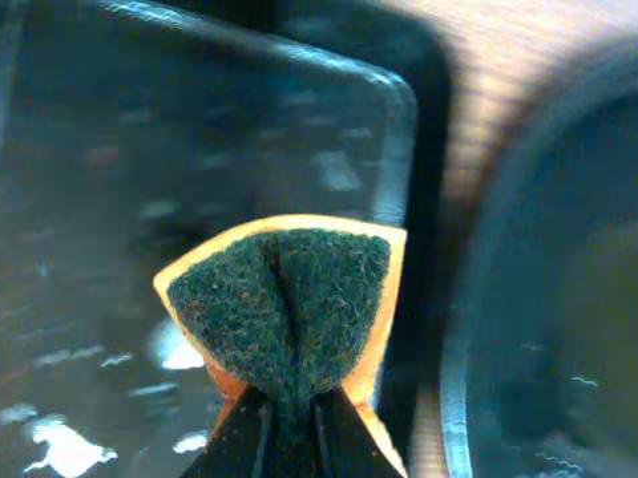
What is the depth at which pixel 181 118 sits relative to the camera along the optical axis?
17.6 centimetres

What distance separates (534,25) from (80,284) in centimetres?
26.8

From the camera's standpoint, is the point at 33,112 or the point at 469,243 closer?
the point at 33,112

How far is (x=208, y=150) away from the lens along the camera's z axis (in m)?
0.180

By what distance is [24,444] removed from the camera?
6.01 inches

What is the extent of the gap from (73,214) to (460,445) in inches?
7.78

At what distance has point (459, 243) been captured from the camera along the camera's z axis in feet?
0.720

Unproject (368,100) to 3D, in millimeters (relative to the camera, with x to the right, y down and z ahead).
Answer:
(23, -66, 206)

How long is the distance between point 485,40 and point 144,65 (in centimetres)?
17.6

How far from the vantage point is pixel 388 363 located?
200 millimetres

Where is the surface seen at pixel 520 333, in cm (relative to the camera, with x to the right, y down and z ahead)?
(10.5, 5.0, 23.1)

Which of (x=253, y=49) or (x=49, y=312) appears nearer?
(x=49, y=312)

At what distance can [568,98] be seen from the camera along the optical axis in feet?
0.748

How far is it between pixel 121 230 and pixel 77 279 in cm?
2.5

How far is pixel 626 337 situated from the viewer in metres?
0.256

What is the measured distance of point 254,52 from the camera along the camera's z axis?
0.615ft

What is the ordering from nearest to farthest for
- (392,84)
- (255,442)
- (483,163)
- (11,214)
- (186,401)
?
(255,442)
(11,214)
(186,401)
(392,84)
(483,163)

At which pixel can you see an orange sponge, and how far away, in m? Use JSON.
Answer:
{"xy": [289, 306], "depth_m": 0.093}
